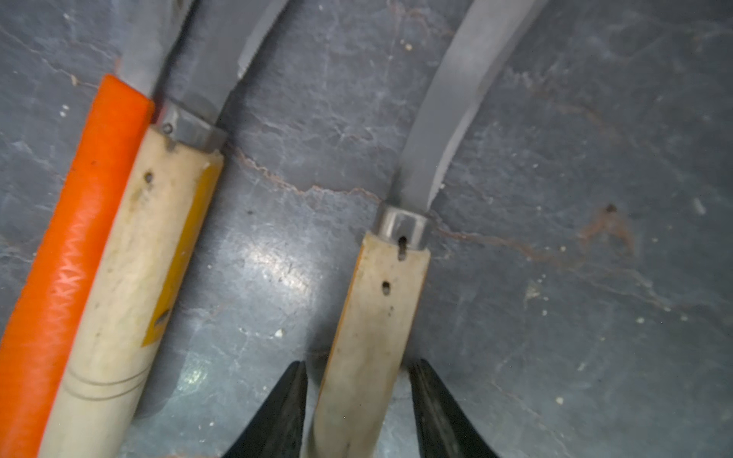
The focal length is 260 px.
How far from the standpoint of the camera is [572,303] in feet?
0.285

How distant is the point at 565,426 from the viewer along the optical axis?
0.315 feet

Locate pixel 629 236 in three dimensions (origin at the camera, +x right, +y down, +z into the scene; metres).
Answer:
(0.086, 0.002, 0.081)

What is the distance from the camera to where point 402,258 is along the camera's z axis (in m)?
0.071

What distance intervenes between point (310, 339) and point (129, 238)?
6.5 centimetres

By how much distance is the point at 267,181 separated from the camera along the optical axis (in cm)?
8.8

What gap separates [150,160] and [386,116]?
0.068 metres

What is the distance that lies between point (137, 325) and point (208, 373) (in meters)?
0.036

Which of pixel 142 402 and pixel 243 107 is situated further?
pixel 142 402

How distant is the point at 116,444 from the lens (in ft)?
0.318

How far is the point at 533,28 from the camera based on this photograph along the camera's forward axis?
73 millimetres

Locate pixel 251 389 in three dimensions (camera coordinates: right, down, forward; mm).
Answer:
(-45, 61, 105)

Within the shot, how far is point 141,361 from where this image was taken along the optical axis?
0.291 feet

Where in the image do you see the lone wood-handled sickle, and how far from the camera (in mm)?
[383,301], 72 mm

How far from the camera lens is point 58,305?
87 mm

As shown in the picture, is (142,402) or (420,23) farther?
(142,402)

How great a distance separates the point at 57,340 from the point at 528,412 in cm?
17.1

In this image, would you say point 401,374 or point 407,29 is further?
point 401,374
